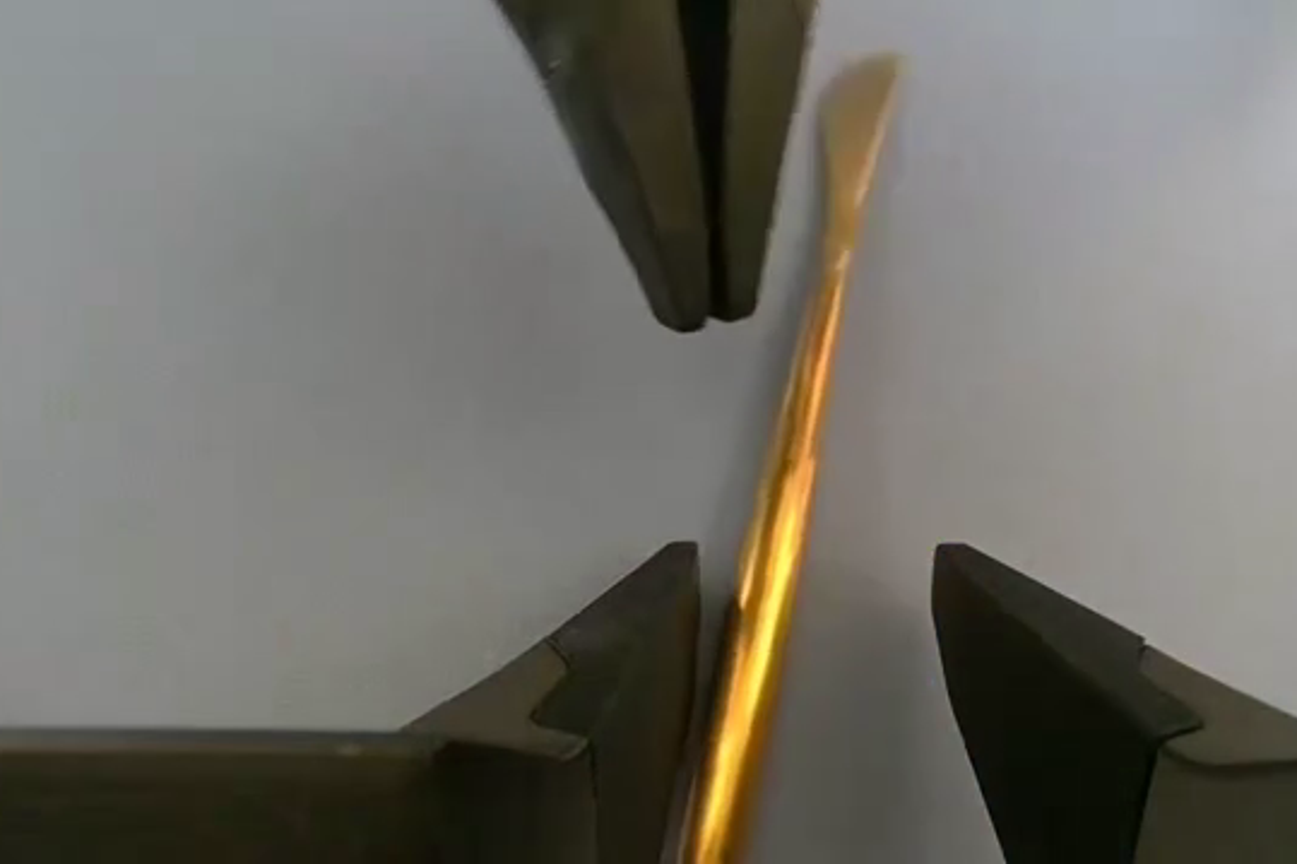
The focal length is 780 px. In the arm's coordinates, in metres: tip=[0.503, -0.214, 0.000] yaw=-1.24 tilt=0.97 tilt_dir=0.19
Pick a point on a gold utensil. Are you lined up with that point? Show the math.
Gold utensil: at (797, 456)
Spot straight below the gripper: (809, 579)
Offset right in the picture ~ -0.002 m
Offset up in the picture ~ 0.020 m
Picture right, in the arm's axes = (cos(yaw), sin(yaw)) = (cos(-1.24), sin(-1.24)) = (0.325, -0.946)
Picture up, in the arm's axes = (-sin(yaw), cos(yaw)) = (0.946, 0.325)
Move = offset right * picture right + offset up * picture up = -0.002 * (0.325, -0.946) + 0.020 * (0.946, 0.325) = (0.018, 0.008) m
New position = tip + move = (0.503, -0.214) + (0.018, 0.008) = (0.521, -0.206) m
Distance to move = sqrt(0.018**2 + 0.008**2) = 0.01970 m
Lined up (within 0.02 m)? 0.01970 < 0.02, so yes
